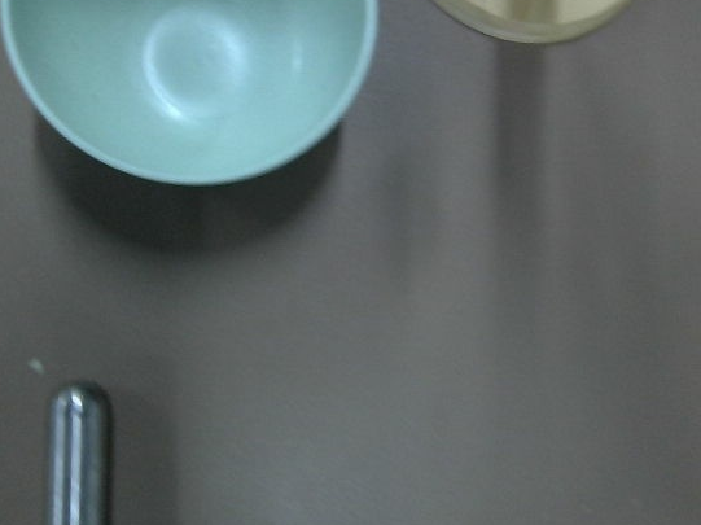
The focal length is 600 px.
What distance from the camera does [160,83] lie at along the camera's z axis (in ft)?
0.88

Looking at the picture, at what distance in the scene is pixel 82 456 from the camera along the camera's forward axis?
24.8 centimetres

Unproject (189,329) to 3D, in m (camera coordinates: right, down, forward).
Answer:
(-0.073, 0.031, 0.275)

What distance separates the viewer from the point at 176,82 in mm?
269

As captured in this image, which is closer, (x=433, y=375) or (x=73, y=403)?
(x=73, y=403)

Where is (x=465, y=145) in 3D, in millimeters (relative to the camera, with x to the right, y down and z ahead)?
(57, -58, 297)

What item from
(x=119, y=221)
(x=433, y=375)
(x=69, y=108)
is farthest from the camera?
(x=433, y=375)

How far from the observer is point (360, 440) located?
287mm

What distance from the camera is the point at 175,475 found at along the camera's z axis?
0.27 metres

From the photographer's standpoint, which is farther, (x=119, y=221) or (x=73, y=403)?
(x=119, y=221)

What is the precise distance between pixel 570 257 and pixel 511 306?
0.133ft

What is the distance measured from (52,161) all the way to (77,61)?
1.83 inches

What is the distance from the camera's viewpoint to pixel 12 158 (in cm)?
26.4

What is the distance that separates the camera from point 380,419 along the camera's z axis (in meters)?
0.29

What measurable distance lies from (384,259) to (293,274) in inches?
1.74

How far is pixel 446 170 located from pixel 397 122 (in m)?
0.03

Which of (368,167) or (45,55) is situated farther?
(368,167)

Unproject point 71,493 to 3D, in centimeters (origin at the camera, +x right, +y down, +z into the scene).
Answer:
(-11.4, 9.5, 24.8)

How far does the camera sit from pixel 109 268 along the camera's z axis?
27.0cm

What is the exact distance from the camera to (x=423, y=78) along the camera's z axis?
0.29 meters

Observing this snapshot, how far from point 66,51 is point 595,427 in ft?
0.99

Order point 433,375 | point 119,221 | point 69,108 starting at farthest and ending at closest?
point 433,375 > point 119,221 > point 69,108

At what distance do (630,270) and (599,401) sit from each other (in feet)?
0.23
